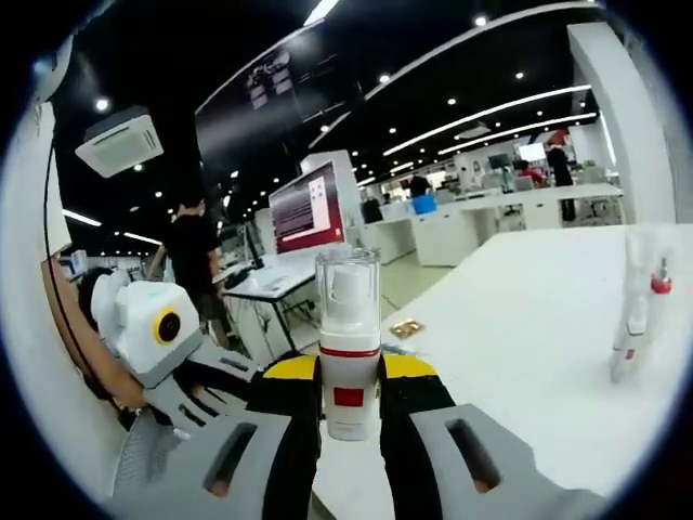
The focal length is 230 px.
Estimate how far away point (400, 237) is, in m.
3.967
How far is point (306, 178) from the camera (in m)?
0.637
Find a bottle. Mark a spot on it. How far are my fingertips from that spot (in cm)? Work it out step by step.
Where the fingertips would meet: pixel (367, 348), depth ≈ 12.8 cm
Bottle: pixel (349, 341), depth ≈ 9.3 cm
Forward = object depth - fingertip depth = 9.3 - 12.8 = -3.5 cm
Right of the fingertips ≈ -1.1 cm
Down from the fingertips ≈ -1.9 cm
Total distance = sqrt(forward^2 + right^2 + down^2) = sqrt((-3.5)^2 + (-1.1)^2 + (-1.9)^2) = 4.1 cm
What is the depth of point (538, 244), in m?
0.636
